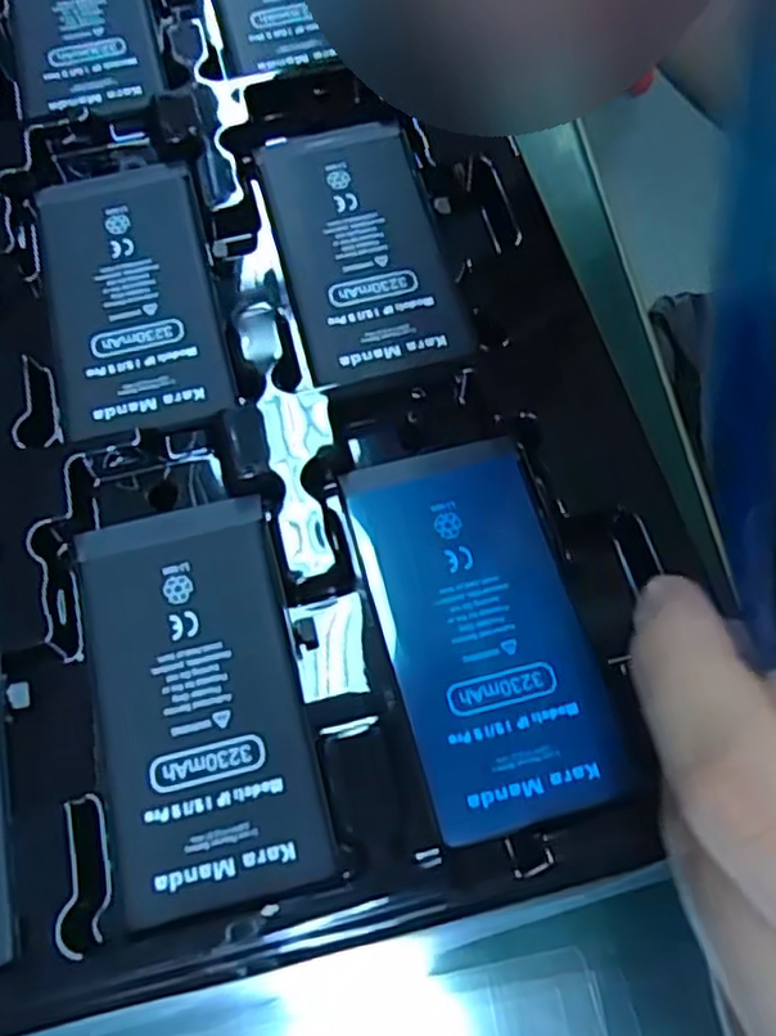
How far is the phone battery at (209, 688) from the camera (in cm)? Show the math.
Opposite edges: (151, 516), (234, 906)
Real size: about 8.5 cm
Size in the image = sqrt((234 - 151)^2 + (906 - 516)^2) = 399 px
Focal length: about 830 px
Distance from the camera = focal length * real size / size in the image = 830 * 8.5 / 399 = 17.7 cm
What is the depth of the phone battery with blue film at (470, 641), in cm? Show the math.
Opposite edges: (433, 452), (543, 822)
Real size: about 8.4 cm
Size in the image = sqrt((543 - 433)^2 + (822 - 452)^2) = 386 px
Distance from the camera = focal length * real size / size in the image = 830 * 8.4 / 386 = 18.1 cm
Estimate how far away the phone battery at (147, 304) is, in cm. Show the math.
Opposite edges: (107, 174), (153, 428)
Real size: about 6.8 cm
Size in the image = sqrt((153 - 107)^2 + (428 - 174)^2) = 258 px
Distance from the camera = focal length * real size / size in the image = 830 * 6.8 / 258 = 21.9 cm
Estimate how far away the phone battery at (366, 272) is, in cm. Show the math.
Opposite edges: (333, 130), (396, 374)
Real size: about 6.8 cm
Size in the image = sqrt((396 - 333)^2 + (374 - 130)^2) = 252 px
Distance from the camera = focal length * real size / size in the image = 830 * 6.8 / 252 = 22.4 cm
